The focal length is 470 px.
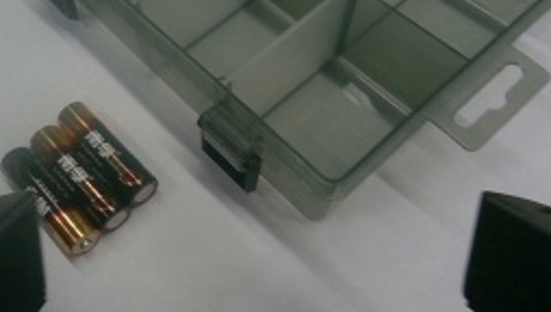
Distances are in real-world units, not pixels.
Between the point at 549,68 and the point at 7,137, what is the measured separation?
0.753 ft

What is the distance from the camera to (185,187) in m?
0.183

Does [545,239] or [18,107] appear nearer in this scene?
[545,239]

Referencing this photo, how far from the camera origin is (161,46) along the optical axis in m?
0.165

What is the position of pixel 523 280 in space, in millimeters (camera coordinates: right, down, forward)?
(41, 21, 85)

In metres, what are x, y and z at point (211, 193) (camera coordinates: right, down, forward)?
(-0.025, 0.015, 0.183)

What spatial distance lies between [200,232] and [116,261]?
1.32 inches

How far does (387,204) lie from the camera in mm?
185

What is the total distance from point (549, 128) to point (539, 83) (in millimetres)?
43

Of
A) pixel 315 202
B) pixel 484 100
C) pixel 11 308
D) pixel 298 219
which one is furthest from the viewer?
pixel 484 100

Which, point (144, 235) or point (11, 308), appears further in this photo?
point (144, 235)

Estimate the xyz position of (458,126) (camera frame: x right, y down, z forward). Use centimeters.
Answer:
(5.7, -0.9, 16.0)

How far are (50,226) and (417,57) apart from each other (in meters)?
0.145

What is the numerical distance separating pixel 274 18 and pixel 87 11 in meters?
0.088

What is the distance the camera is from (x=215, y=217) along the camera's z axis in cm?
17.9

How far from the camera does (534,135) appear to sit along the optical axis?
20.1 cm

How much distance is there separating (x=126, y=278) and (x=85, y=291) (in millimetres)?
16

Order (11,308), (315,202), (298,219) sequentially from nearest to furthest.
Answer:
(11,308), (315,202), (298,219)

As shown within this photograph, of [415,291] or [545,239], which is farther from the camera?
[415,291]

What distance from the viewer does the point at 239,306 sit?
0.165m

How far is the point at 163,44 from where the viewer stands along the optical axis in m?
0.163

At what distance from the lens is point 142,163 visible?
0.613 ft

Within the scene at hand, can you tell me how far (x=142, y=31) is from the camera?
169mm
